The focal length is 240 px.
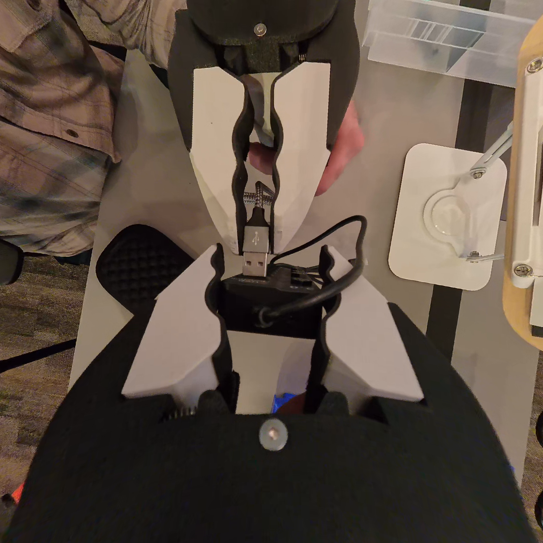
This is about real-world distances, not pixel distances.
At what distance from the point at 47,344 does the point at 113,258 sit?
3.869ft

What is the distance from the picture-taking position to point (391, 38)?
0.36m

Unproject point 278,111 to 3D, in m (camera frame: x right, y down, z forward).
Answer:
(0.004, -0.076, 0.114)

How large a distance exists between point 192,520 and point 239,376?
1.247 ft

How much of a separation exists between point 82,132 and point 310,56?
0.37 meters

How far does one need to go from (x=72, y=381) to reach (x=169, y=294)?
45.0 cm

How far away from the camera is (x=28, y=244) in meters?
0.47

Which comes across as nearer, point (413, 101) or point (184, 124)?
point (184, 124)

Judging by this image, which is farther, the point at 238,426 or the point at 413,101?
the point at 413,101

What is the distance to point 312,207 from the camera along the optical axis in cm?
39.9

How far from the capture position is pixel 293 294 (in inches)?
3.92

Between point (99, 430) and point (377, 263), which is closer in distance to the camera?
point (99, 430)

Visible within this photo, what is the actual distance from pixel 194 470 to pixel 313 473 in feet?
0.07

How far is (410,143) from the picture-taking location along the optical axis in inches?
15.68

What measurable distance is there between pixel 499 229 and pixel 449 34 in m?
0.30

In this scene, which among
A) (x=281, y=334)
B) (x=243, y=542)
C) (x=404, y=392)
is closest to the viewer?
(x=243, y=542)

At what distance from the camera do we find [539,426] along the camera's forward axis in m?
1.09

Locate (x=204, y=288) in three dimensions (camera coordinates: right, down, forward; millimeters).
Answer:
(-27, 7, 97)

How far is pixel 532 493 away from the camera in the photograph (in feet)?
3.58

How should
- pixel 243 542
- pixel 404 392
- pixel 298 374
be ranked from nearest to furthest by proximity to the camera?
pixel 243 542 → pixel 404 392 → pixel 298 374

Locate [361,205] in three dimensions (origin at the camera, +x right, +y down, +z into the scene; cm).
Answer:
(15.2, -11.0, 39.8)

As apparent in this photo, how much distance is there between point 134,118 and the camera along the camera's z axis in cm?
40.5

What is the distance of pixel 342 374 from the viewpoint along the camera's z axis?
67mm
